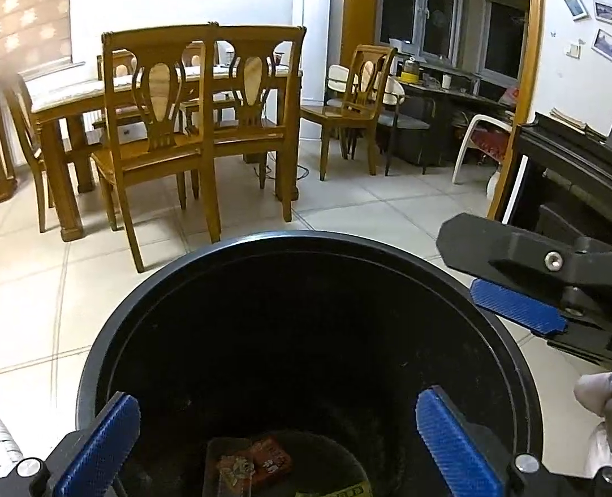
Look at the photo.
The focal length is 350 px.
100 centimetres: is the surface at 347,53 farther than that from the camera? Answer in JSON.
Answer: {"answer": true}
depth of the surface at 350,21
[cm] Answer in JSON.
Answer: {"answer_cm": 318}
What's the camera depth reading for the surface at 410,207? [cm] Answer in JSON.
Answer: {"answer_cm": 243}
